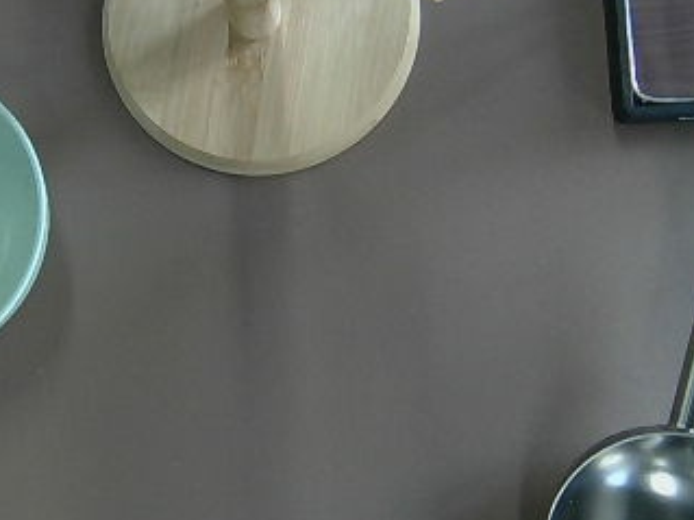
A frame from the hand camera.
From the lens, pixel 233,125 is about 46.2 cm away.
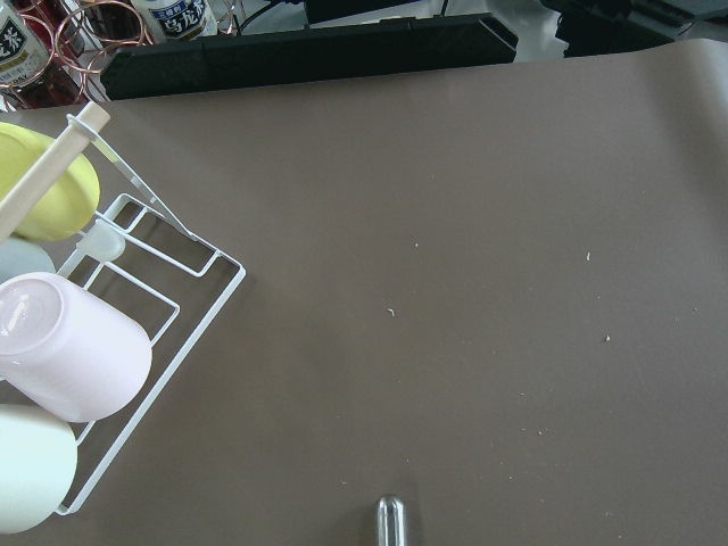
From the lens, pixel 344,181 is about 48.1 cm away.
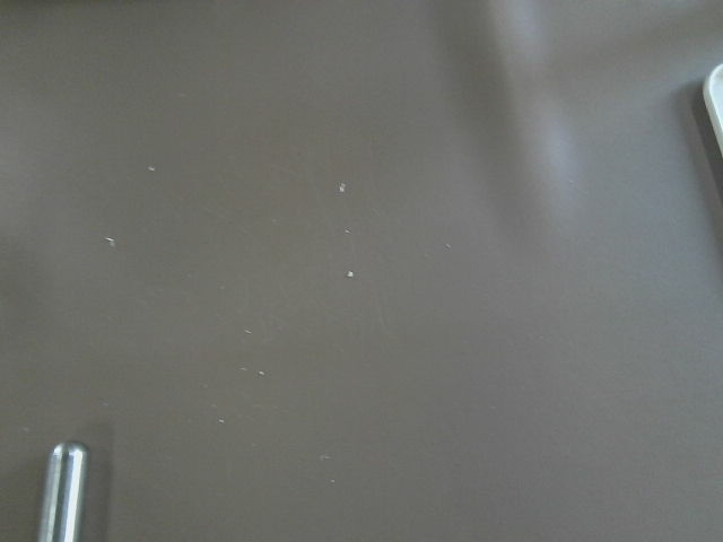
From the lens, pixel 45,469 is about 34.5 cm away.
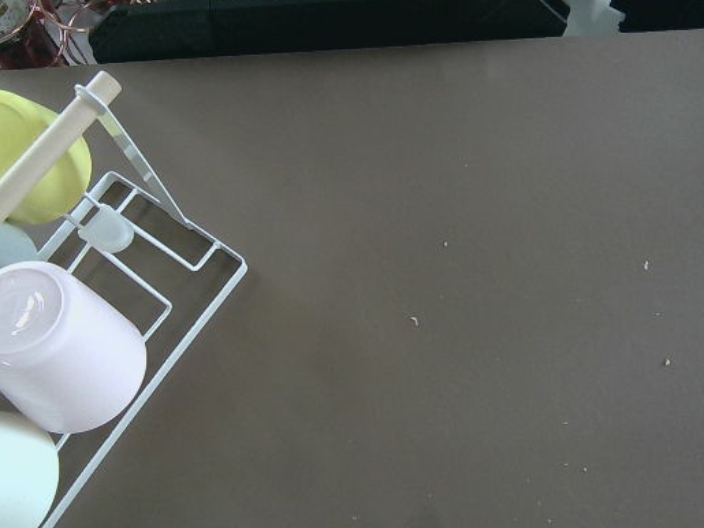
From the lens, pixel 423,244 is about 47.9 cm away.
